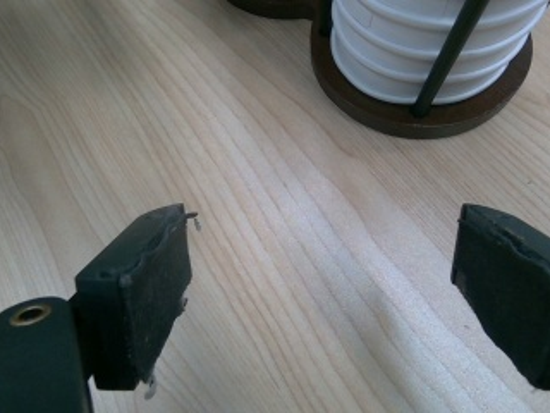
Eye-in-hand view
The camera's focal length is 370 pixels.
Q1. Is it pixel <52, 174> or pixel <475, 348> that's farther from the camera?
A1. pixel <52, 174>

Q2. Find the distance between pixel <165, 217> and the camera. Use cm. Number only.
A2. 9.0

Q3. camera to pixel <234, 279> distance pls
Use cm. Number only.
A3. 16.0

